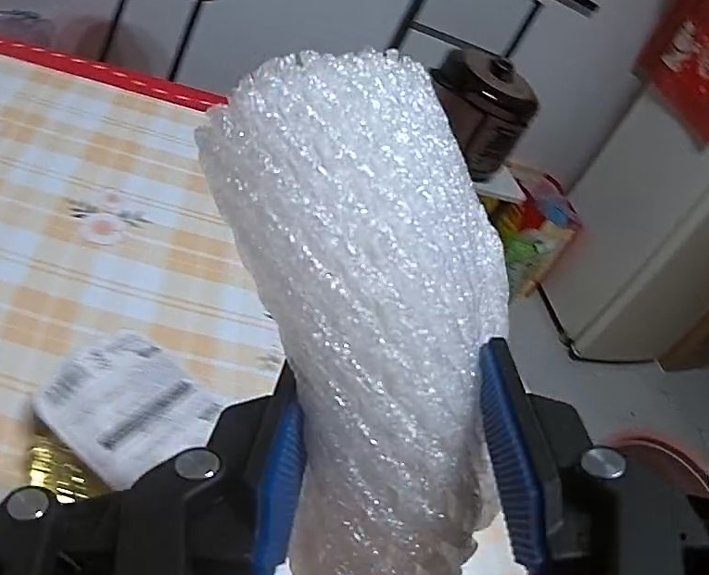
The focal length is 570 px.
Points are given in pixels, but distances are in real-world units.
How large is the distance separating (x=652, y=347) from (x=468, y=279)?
6.656 feet

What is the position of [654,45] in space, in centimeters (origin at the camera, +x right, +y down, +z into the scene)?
(95.1, -75.0, 151.0)

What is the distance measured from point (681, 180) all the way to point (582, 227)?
16.65 inches

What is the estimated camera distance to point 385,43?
4.799 ft

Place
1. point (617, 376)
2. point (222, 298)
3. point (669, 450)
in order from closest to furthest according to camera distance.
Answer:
point (222, 298) → point (669, 450) → point (617, 376)

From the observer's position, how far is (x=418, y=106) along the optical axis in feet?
0.407

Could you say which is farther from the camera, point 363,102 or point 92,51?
point 92,51

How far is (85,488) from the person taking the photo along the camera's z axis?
0.908 feet

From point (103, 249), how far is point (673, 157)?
5.127ft

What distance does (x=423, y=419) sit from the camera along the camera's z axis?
4.20 inches

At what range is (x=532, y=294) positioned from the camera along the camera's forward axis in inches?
76.04

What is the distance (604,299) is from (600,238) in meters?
0.203

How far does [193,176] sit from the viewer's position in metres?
0.521

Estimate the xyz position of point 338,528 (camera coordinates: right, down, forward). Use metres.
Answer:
(-0.004, 0.048, 0.106)

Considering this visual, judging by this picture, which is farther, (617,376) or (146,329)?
(617,376)

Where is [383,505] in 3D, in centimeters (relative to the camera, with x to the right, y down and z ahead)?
(0.5, 4.2, 10.5)

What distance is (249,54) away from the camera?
141.0cm

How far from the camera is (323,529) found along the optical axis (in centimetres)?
10.8

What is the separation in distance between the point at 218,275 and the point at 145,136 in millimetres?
189

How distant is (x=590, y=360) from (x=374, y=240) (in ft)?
6.214

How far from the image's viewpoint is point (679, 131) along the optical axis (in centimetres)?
142.8

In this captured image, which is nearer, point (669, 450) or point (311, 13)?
point (669, 450)

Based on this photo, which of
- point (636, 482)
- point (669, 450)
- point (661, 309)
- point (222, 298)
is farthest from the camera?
point (661, 309)
